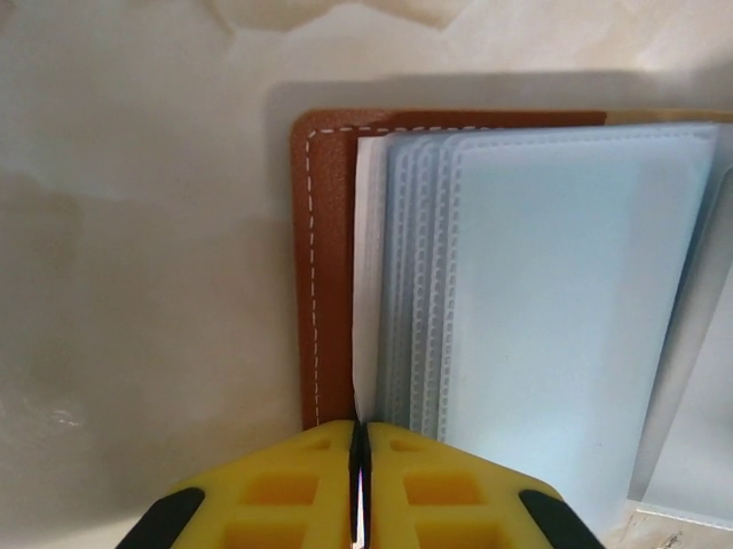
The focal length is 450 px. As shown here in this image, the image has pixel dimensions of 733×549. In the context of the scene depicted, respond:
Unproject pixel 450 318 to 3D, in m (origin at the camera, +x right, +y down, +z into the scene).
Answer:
(0.016, 0.007, 0.078)

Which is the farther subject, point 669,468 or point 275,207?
point 669,468

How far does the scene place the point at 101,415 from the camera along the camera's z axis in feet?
0.26

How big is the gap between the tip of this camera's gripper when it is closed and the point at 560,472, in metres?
0.05

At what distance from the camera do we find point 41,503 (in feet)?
0.26

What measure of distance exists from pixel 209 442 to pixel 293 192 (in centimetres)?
5.1

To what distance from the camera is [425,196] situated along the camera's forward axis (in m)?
0.07

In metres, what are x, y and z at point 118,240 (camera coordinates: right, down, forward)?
(-0.037, -0.006, 0.069)

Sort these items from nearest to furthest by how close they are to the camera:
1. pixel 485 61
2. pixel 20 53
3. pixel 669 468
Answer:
pixel 20 53, pixel 485 61, pixel 669 468

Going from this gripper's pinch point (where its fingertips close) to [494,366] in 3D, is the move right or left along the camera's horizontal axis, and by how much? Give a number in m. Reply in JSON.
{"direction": "right", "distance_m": 0.025}

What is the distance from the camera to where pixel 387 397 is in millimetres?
85

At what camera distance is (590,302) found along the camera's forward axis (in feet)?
0.28

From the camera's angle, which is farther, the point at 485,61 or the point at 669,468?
the point at 669,468

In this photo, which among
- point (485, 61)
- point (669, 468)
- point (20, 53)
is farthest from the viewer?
point (669, 468)

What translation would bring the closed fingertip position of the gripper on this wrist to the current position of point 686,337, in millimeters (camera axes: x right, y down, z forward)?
(70, -21, 2)

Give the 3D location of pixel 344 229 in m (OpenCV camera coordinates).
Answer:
(-0.003, -0.008, 0.078)

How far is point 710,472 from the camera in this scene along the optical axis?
0.11m

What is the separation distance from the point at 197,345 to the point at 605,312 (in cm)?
7.8

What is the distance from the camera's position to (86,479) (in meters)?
0.08

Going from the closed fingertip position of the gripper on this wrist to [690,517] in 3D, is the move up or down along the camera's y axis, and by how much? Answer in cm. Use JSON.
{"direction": "down", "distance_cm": 2.6}

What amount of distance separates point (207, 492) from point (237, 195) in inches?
1.76

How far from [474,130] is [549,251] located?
25 millimetres

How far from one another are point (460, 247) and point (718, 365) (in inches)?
2.78

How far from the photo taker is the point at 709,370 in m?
0.10

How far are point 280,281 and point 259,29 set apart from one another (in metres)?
0.04

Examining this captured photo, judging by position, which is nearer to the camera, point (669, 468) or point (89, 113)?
point (89, 113)

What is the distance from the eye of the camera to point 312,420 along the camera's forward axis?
3.54 inches
